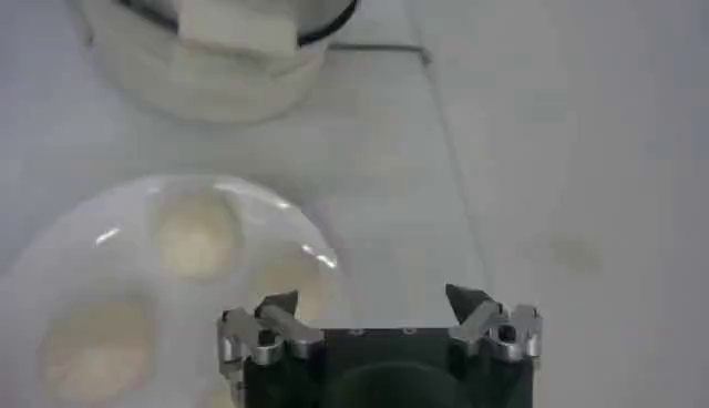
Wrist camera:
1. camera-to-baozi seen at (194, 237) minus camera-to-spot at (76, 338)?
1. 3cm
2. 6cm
2
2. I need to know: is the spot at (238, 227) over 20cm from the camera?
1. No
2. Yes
2
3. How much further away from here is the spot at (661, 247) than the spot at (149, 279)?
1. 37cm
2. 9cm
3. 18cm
1
